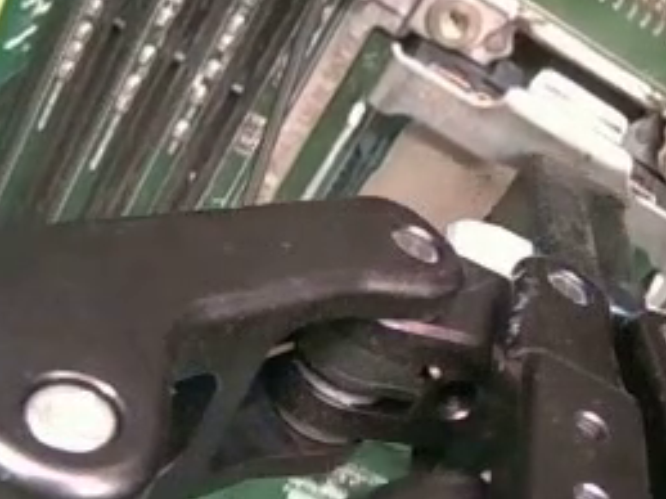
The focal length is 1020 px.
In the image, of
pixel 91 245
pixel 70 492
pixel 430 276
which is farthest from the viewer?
pixel 430 276

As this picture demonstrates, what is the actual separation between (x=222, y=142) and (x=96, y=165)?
0.87 inches

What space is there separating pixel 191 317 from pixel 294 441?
0.028 metres

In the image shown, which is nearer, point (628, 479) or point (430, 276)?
point (628, 479)

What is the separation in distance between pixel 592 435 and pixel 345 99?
0.097m

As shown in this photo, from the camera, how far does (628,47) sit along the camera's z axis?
0.167 m

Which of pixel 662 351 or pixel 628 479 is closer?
pixel 628 479

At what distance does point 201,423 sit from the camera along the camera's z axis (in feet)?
0.320

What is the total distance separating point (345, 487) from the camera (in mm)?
213

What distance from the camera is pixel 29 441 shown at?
6.8cm

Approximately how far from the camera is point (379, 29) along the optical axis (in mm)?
169

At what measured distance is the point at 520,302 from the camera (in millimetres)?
114

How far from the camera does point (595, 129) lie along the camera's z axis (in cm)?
16.8

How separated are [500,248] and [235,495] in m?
0.106

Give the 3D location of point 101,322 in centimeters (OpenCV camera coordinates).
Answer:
(-1.7, 0.6, 8.1)

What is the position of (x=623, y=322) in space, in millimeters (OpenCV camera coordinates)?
(38, 10, 129)

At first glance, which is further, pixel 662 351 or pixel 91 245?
pixel 662 351

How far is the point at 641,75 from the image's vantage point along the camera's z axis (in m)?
0.169

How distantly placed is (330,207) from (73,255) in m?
0.034

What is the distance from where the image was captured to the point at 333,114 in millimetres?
176

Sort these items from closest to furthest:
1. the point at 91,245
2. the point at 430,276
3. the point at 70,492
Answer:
the point at 70,492
the point at 91,245
the point at 430,276

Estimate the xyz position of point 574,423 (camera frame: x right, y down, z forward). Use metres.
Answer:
(0.022, 0.016, 0.089)
